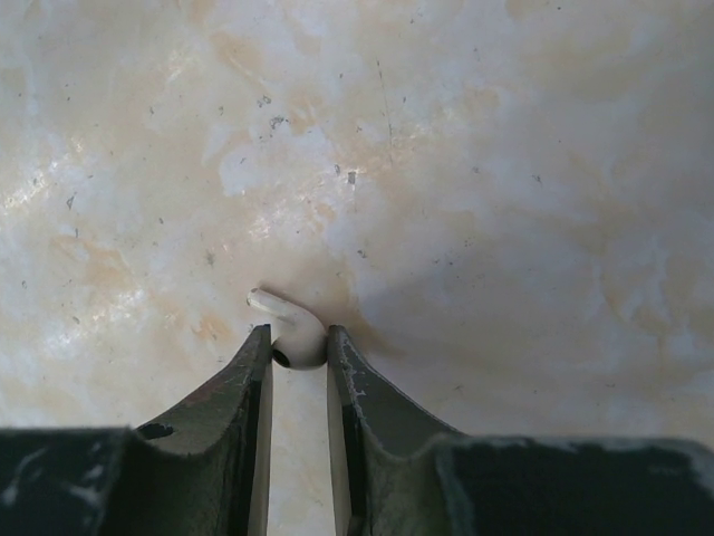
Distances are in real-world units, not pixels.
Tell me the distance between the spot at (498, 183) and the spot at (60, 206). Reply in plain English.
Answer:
I get 0.154 m.
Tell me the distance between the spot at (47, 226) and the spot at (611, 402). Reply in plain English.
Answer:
I get 0.199 m.
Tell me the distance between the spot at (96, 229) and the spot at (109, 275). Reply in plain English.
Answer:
I get 0.017 m.
